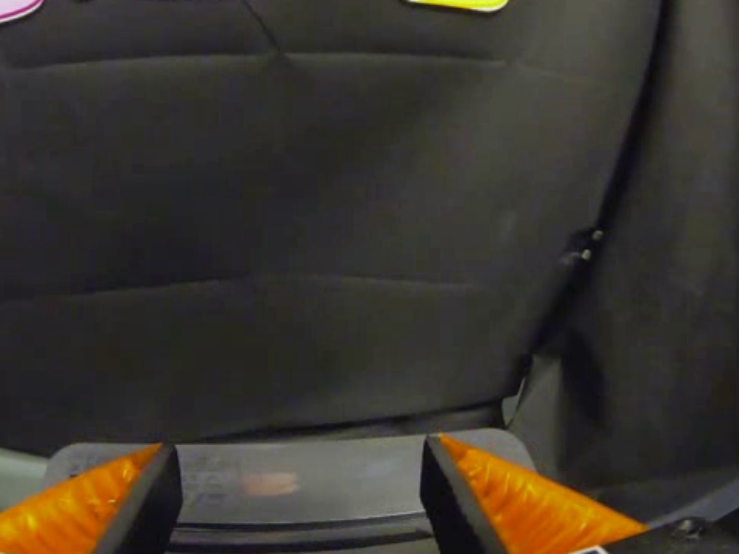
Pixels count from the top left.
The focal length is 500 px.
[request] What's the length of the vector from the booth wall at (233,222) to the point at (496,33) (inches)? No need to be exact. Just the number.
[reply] 18
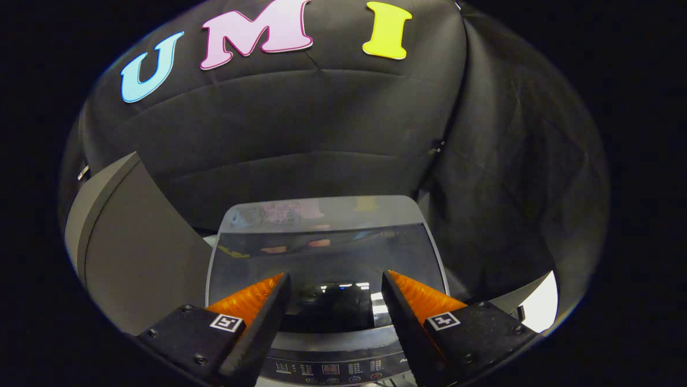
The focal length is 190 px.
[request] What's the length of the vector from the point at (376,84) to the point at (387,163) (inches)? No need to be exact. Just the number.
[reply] 16
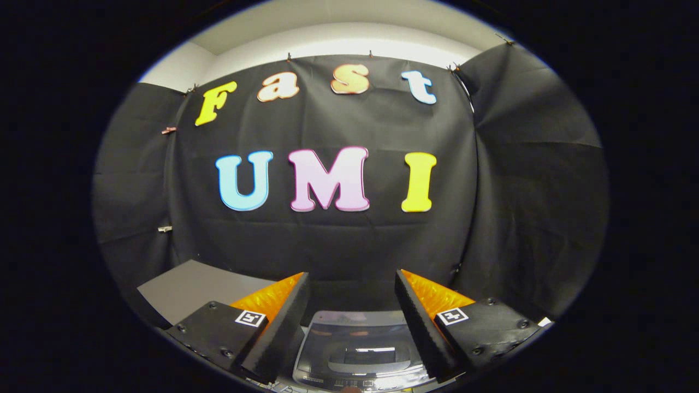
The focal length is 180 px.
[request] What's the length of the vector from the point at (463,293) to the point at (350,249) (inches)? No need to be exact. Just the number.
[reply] 32
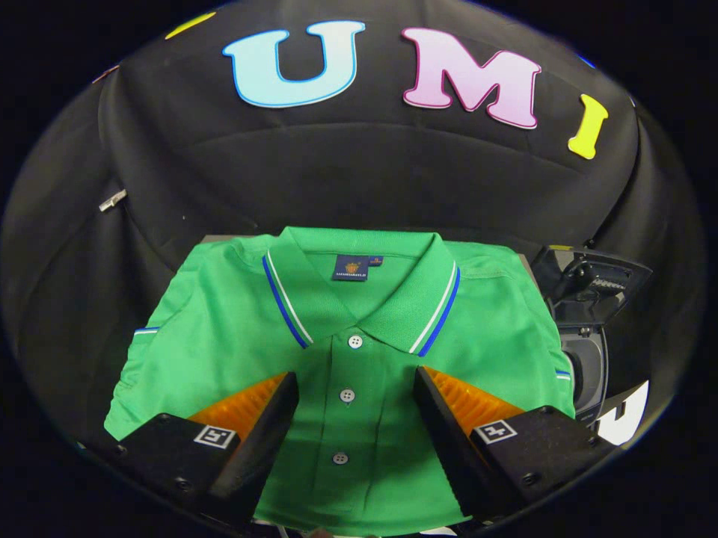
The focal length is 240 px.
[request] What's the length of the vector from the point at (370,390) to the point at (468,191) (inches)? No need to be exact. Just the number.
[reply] 27
